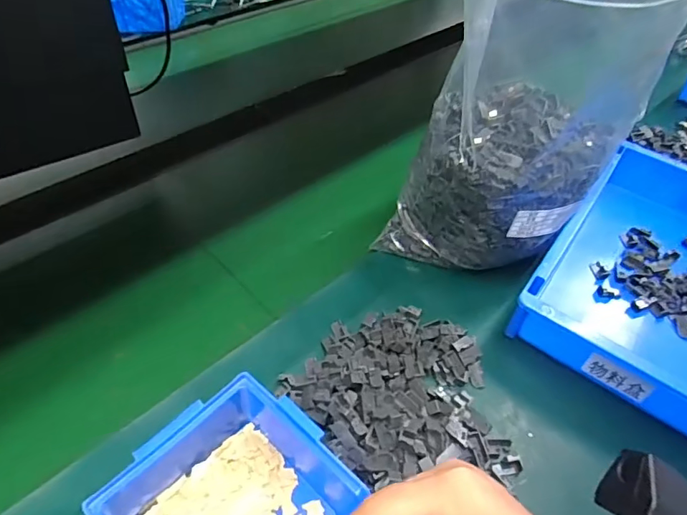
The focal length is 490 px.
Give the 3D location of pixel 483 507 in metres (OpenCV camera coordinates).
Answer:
(0.056, 0.100, 0.202)

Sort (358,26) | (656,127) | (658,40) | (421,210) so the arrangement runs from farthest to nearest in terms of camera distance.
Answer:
(358,26) → (656,127) → (421,210) → (658,40)

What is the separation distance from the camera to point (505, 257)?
1.556ft

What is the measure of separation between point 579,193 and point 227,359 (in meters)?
0.336

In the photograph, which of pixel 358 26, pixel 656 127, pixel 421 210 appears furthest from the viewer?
pixel 358 26

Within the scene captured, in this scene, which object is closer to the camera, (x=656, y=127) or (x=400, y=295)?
(x=400, y=295)

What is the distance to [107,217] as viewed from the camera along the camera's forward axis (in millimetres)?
607

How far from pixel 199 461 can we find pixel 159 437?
0.184 feet

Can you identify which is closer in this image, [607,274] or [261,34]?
[607,274]

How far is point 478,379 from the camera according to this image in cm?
43.1

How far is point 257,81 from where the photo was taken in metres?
1.003

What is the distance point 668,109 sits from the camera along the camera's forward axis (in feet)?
2.470

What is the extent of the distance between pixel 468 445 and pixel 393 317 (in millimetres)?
127

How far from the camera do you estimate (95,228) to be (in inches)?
23.52

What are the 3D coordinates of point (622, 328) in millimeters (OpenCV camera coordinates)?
(264, 66, 463)

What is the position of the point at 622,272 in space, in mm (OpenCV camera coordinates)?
(287, 15, 502)

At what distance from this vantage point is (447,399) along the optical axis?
16.02 inches

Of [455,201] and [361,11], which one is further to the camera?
[361,11]

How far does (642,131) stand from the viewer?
0.686m

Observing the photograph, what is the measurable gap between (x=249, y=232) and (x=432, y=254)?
203 mm

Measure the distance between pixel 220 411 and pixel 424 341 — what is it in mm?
179

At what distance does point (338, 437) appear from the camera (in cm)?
37.3

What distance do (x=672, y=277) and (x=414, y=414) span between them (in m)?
0.318
